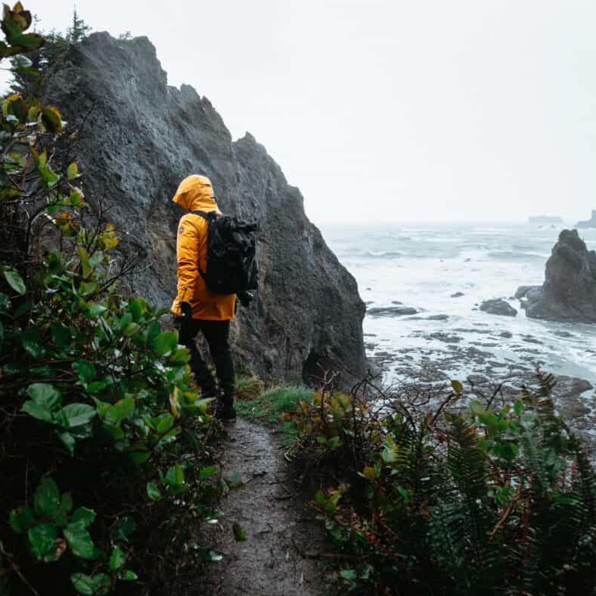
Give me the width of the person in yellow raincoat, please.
1.6 ft
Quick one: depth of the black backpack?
12.1 ft
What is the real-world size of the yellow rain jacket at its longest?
3.4 ft
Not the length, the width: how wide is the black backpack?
1.2 ft
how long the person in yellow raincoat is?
5.8 ft
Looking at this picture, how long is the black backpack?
1.8 ft
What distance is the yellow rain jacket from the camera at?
12.3 ft
